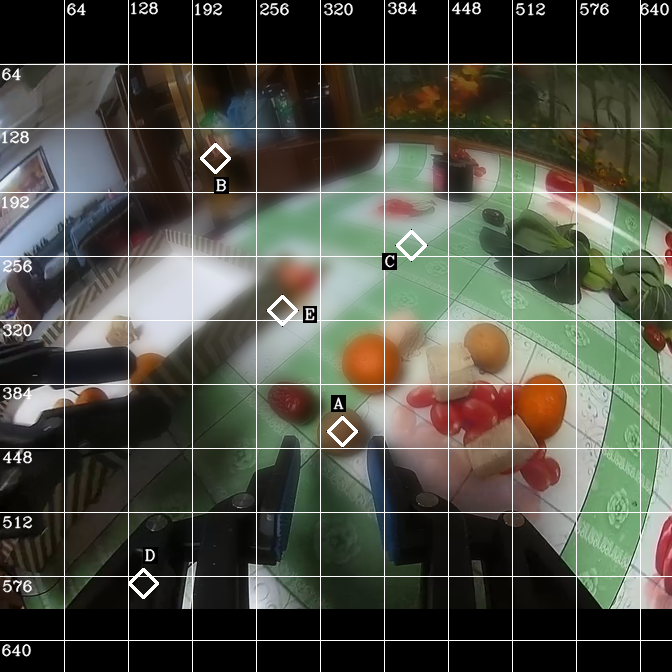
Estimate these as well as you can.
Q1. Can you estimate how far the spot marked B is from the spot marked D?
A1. Roughly 210.0 centimetres.

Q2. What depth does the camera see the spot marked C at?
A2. Roughly 25.9 centimetres.

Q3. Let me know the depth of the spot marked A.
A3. Roughly 12.2 centimetres.

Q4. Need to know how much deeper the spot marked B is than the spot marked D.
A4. Roughly 150.9 centimetres.

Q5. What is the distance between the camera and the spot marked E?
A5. Roughly 21.7 centimetres.

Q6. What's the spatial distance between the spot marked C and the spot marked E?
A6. Roughly 13.6 centimetres.

